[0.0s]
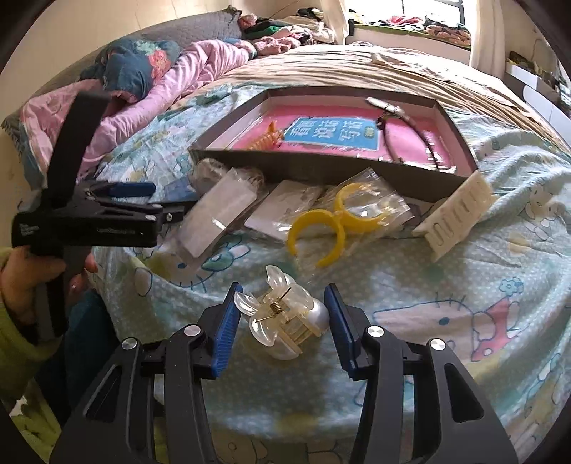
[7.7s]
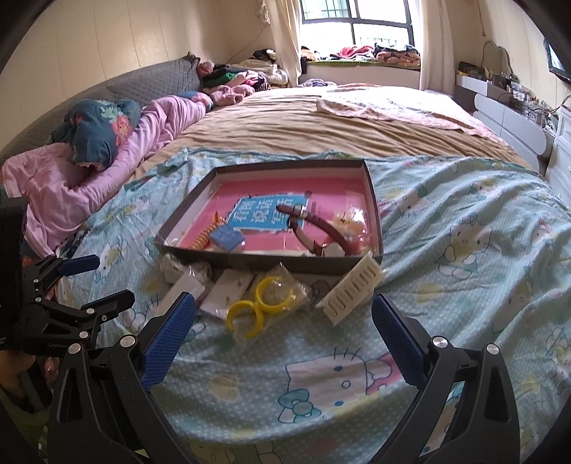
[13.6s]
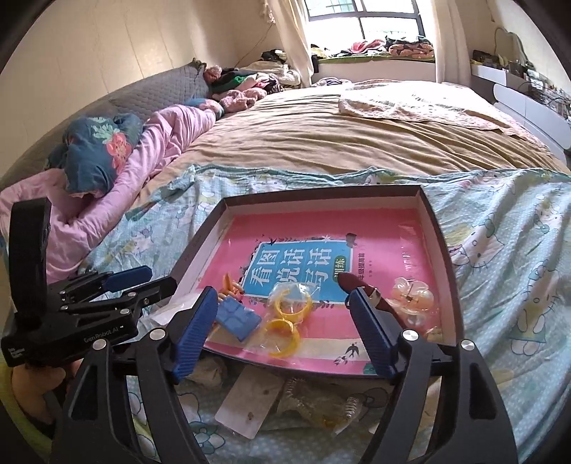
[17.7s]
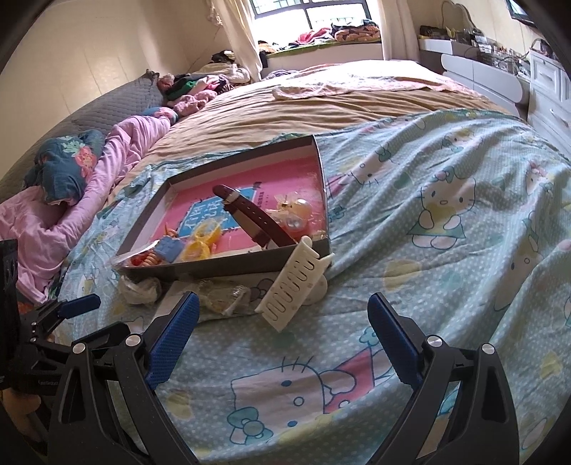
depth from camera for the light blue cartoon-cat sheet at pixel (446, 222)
18.4 centimetres
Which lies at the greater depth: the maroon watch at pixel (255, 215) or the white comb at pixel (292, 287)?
the maroon watch
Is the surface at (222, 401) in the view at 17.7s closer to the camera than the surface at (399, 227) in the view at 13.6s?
yes
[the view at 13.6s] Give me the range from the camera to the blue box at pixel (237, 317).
19.2 centimetres
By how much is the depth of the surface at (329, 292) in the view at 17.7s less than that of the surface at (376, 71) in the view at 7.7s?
174.1 centimetres
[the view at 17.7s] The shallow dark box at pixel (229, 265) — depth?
20.1 centimetres
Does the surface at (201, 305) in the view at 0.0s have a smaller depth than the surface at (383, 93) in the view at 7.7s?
yes
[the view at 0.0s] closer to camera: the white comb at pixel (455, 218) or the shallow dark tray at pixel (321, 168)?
the white comb
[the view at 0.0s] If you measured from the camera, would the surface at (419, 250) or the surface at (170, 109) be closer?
the surface at (419, 250)
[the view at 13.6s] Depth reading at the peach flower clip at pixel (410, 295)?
15.8 centimetres
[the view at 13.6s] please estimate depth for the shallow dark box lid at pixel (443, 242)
17.6 centimetres
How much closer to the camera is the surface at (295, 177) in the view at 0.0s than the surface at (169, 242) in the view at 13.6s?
17.3 centimetres
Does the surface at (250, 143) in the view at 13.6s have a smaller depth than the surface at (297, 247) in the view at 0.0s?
no
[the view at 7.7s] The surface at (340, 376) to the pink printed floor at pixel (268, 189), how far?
32.4 centimetres
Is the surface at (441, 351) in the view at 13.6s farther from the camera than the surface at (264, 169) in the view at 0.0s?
no
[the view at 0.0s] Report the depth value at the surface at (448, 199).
12.0 centimetres
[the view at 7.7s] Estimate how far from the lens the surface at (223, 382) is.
16.7 centimetres
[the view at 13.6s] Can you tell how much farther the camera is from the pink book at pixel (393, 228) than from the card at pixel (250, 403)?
10.9 centimetres
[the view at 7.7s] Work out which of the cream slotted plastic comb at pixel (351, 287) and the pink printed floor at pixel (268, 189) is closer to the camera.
the cream slotted plastic comb
